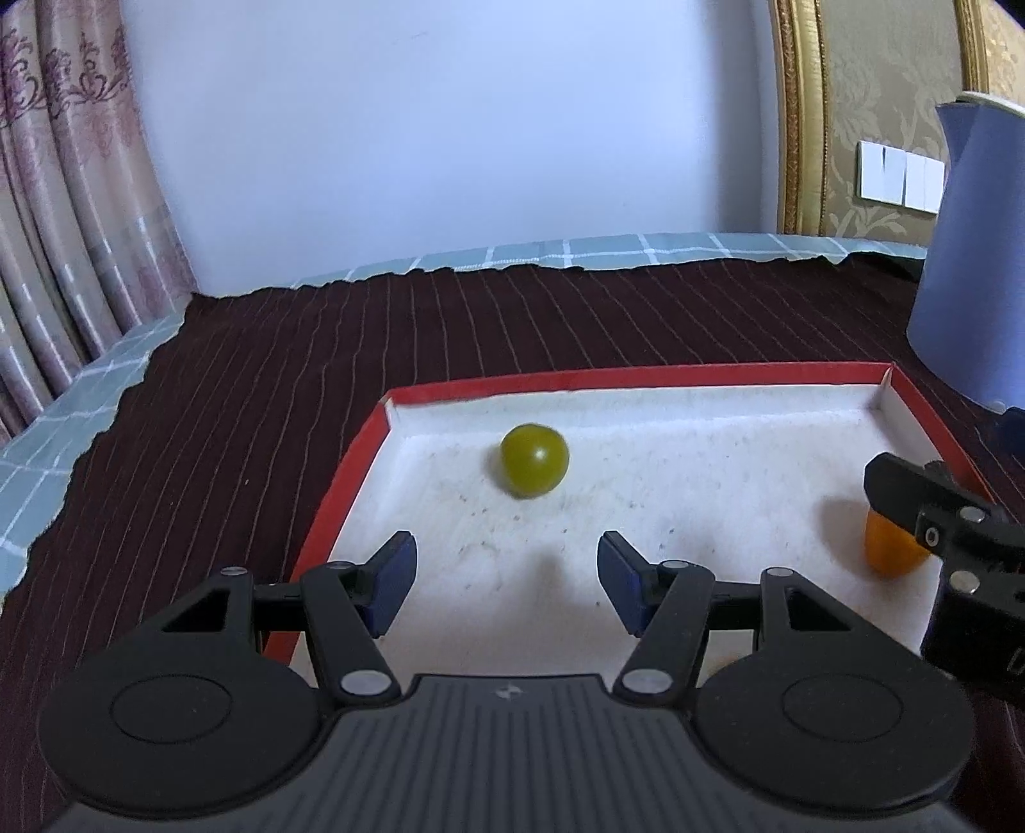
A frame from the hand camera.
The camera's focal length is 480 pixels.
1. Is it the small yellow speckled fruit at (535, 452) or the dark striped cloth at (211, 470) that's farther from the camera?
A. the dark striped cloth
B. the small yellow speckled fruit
A.
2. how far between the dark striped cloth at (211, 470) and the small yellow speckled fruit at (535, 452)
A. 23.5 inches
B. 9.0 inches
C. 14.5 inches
B.
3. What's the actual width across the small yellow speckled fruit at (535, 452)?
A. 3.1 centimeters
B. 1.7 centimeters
A.
